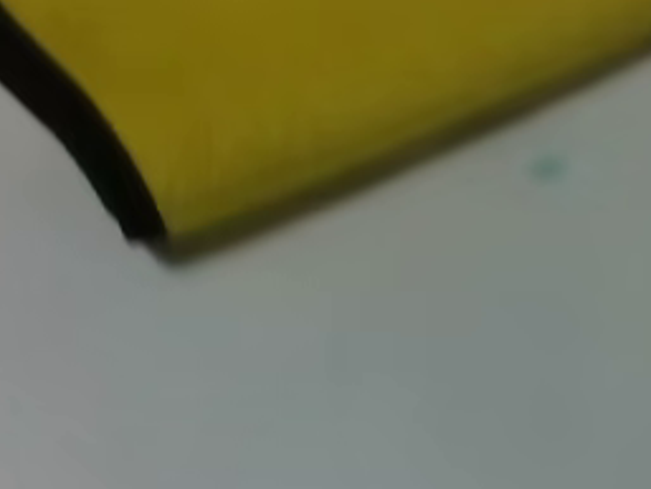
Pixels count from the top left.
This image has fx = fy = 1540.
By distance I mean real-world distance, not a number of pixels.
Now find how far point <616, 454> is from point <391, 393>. ~2.1 inches
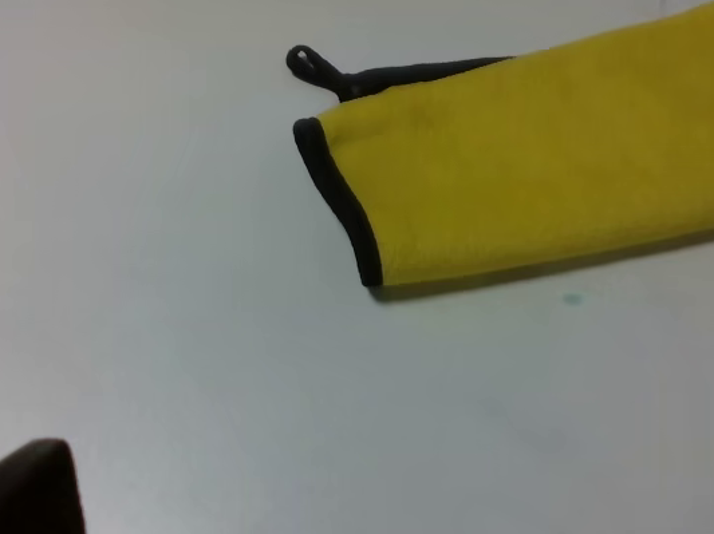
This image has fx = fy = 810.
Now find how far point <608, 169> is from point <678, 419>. ~4.6 inches
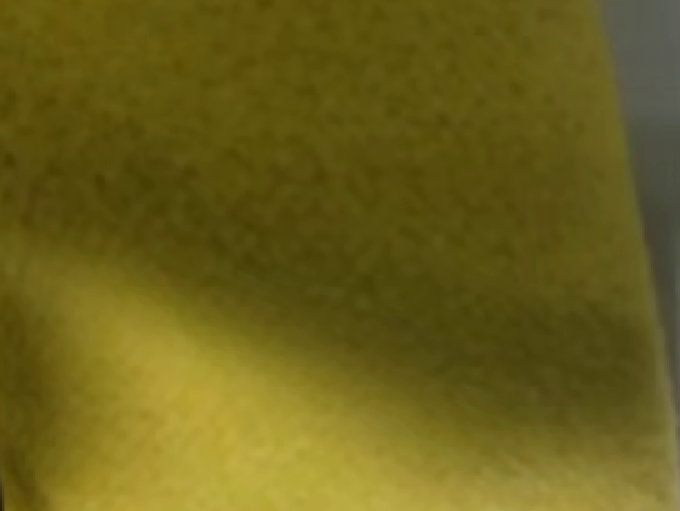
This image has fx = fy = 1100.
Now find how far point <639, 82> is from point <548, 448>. ~1.4 inches
